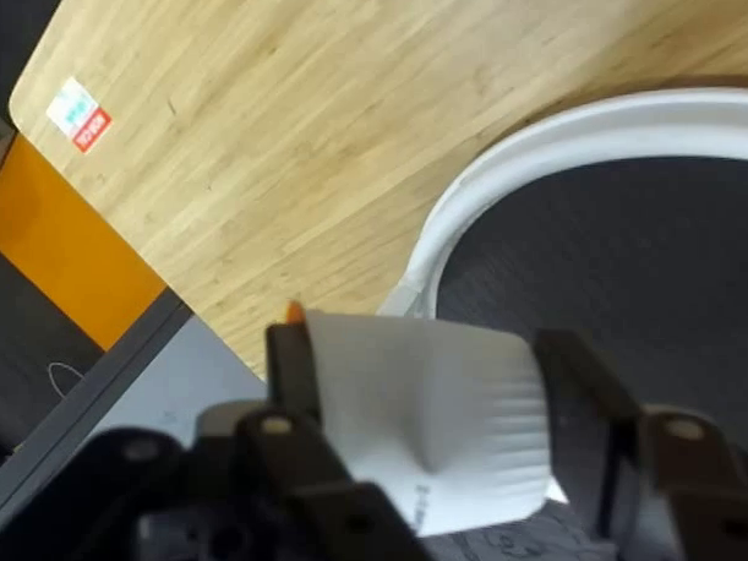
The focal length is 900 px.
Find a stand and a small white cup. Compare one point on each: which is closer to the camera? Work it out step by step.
Stand: at (708, 121), depth ≈ 31.5 cm
Small white cup: at (426, 418), depth ≈ 16.0 cm
Depths: 16.0 < 31.5
Answer: small white cup
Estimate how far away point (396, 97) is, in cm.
41.6
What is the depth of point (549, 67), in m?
0.364
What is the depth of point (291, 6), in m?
0.418
